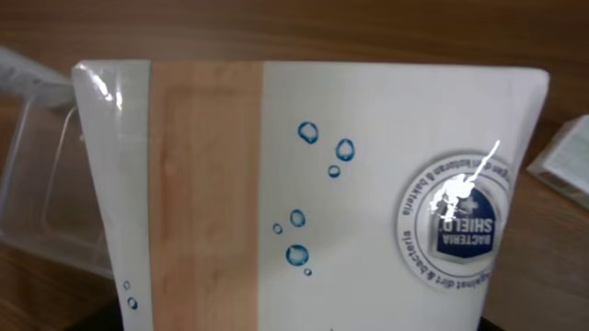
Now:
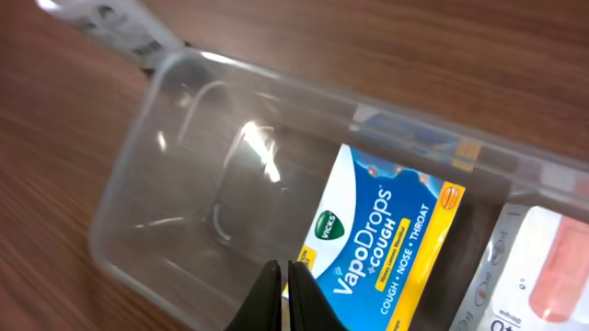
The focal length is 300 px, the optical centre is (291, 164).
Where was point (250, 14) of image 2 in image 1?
[122, 50]
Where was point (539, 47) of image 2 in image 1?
[311, 42]
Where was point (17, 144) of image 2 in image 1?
out of view
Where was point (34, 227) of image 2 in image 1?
out of view
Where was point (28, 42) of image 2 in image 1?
out of view
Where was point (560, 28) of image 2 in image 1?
[322, 28]
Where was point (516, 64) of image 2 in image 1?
[299, 56]
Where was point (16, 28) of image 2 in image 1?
out of view
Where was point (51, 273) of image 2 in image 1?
out of view
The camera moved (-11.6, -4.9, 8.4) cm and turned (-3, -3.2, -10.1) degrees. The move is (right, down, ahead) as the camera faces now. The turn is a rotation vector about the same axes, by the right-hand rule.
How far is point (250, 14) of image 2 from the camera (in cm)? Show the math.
Match in image 1: (122, 50)
Lens distortion: small
With the camera's turn undone = (122, 50) rotated by (3, 3.2, 10.1) degrees = (163, 9)
Disparity in x = 163 − 250 = -87 px
Pixels from centre = 163 − 291 = -128 px
Depth = (focal length × move right − pixels from centre × move ahead) / disparity = (300 × (-11.6) − (-128) × 8.4) / (-87) = (-3480 − (-1075.2)) / (-87) = -2404.8 / (-87) = 27.6 cm
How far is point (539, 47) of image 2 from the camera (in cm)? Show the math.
Match in image 1: (311, 42)
Lens distortion: small
With the camera's turn undone = (311, 42) rotated by (3, 3.2, 10.1) degrees = (352, 29)
Disparity in x = 352 − 539 = -187 px
Pixels from centre = 352 − 291 = 61 px
Depth = (focal length × move right − pixels from centre × move ahead) / disparity = (300 × (-11.6) − 61 × 8.4) / (-187) = (-3480 − 512.4) / (-187) = -3992.4 / (-187) = 21.3 cm
